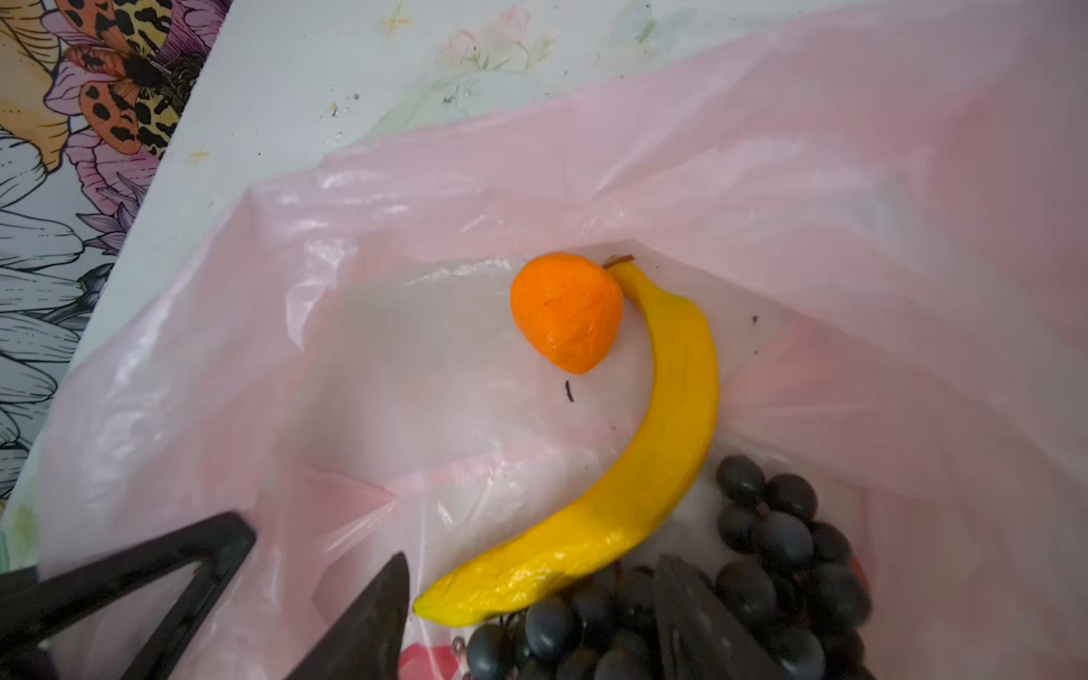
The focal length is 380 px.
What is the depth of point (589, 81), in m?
0.23
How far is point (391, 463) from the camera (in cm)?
21.6
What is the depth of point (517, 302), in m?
0.16
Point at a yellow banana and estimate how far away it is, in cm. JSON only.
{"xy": [621, 511], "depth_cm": 15.4}
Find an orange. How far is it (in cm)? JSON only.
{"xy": [564, 293], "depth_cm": 15.4}
